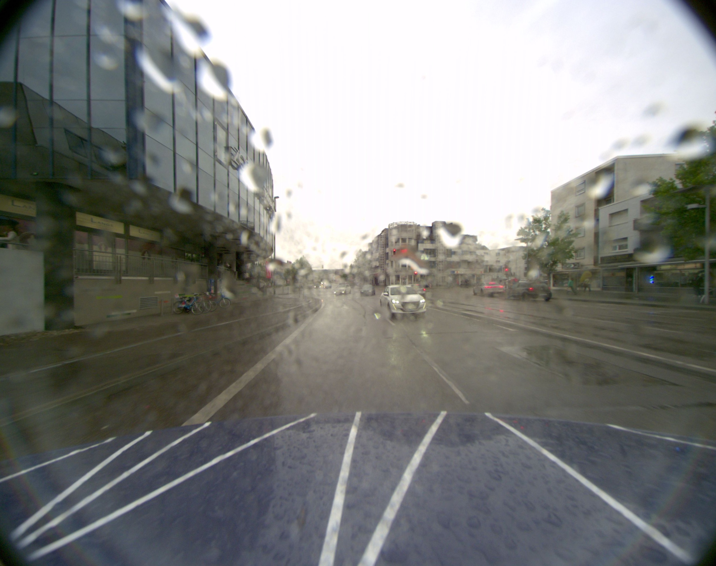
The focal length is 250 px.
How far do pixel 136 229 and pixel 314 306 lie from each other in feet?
36.3

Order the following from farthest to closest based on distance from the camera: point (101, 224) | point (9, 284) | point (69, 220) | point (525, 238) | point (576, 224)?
point (576, 224) → point (525, 238) → point (101, 224) → point (69, 220) → point (9, 284)

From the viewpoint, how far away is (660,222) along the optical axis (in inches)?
589

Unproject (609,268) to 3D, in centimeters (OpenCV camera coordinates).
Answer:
(2589, -181, 2603)

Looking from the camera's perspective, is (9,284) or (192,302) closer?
(9,284)

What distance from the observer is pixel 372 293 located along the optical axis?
1359 inches

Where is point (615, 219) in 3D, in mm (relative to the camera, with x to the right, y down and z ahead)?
(26335, -6793, 25851)

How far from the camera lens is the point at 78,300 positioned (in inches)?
370

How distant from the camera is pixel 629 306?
557 inches

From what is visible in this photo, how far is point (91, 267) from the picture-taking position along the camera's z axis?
383 inches

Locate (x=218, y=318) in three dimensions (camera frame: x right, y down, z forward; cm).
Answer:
(-691, 161, 1230)

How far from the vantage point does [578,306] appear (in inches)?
612

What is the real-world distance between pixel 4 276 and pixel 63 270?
1.31 metres

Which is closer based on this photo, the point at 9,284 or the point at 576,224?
the point at 9,284

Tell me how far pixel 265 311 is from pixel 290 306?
3.18 meters

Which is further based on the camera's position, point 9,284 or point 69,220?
point 69,220

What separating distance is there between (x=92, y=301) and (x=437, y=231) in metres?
71.2

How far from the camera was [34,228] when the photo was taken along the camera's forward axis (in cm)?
978

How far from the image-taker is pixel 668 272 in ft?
68.7

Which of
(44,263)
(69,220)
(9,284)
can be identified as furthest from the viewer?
(69,220)

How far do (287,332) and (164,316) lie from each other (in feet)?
25.4

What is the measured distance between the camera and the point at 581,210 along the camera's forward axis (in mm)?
32015

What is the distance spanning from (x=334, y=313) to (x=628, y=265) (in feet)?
95.8
